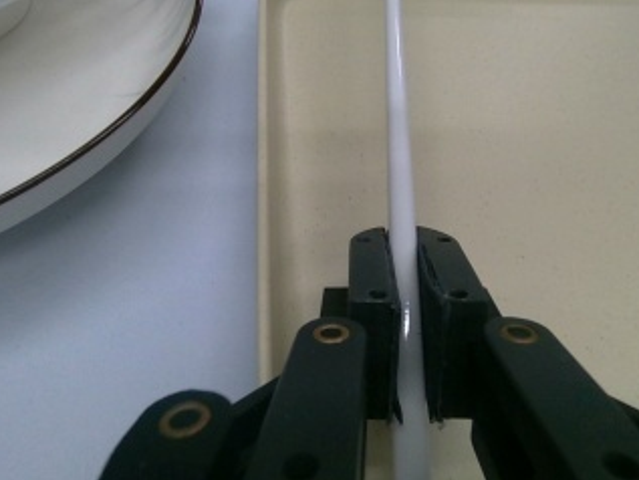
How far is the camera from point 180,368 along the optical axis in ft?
0.345

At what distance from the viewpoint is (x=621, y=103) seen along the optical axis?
154mm

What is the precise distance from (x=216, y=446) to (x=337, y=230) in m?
0.076

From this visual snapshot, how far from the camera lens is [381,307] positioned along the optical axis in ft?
0.247

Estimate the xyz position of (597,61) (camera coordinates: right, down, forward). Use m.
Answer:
(0.112, -0.072, 0.166)

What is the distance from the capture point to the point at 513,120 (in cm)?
14.7

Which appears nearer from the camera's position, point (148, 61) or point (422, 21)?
point (148, 61)

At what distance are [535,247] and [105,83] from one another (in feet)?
0.460

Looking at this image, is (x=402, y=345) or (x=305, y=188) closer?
(x=402, y=345)

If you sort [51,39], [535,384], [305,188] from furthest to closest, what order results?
[51,39] → [305,188] → [535,384]

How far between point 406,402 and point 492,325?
0.073ft

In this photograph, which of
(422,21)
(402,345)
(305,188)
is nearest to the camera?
(402,345)

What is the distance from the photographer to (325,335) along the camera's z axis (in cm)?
7.3

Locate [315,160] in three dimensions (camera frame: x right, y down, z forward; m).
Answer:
(-0.001, -0.024, 0.135)

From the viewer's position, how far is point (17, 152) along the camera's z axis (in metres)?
0.128

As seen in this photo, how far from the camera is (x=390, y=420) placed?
3.09 inches

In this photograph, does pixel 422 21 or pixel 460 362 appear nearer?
pixel 460 362

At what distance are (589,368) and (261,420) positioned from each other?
0.085 m

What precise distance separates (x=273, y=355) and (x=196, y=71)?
0.351 ft

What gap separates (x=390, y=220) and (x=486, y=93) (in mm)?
84

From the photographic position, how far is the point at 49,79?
0.144 meters

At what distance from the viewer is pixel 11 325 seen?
110mm

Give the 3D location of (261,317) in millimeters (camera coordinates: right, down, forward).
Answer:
(-13, 18, 100)
